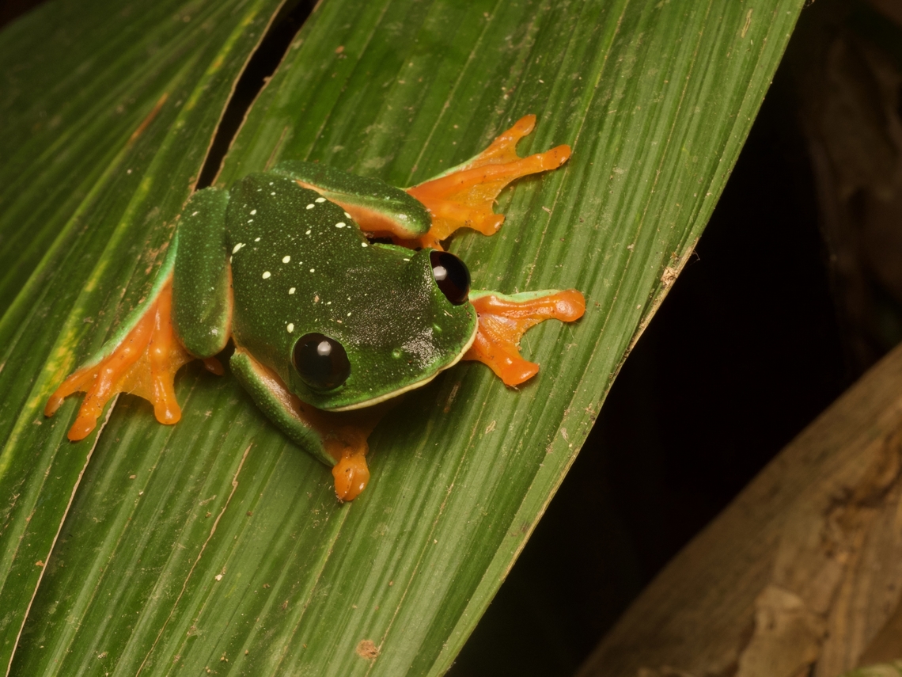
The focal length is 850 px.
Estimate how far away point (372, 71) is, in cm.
12.9
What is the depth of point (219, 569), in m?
0.101
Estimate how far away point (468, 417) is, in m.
0.102
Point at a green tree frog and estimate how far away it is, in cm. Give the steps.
Location: (327, 300)
Edge pixels: (49, 401), (568, 155)
Size in the image = sqrt((568 - 49)^2 + (401 - 155)^2) = 574 px
Physical size: about 7.5 cm
Distance from the camera = focal length * physical size / size in the image = 850 * 7.5 / 574 = 11.1 cm
